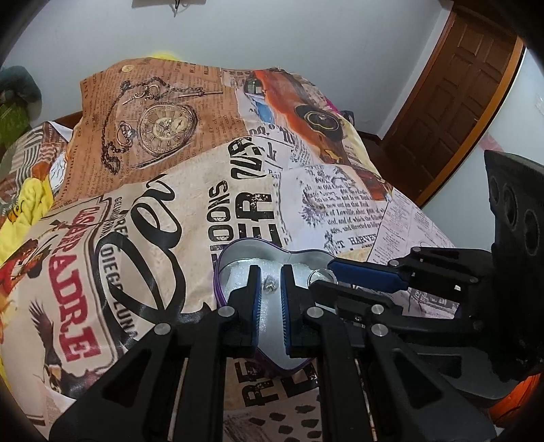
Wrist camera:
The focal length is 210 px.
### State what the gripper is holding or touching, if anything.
The gripper appears to be touching the edge of the open purple-rimmed tin.

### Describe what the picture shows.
A black robot gripper reaches over an open tin with a purple rim and a pale interior, which sits on a patterned bedcover in a room with white walls and a brown door.

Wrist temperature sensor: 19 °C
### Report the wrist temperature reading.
19 °C

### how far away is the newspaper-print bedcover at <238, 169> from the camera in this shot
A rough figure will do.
230 millimetres

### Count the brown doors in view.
One brown door.

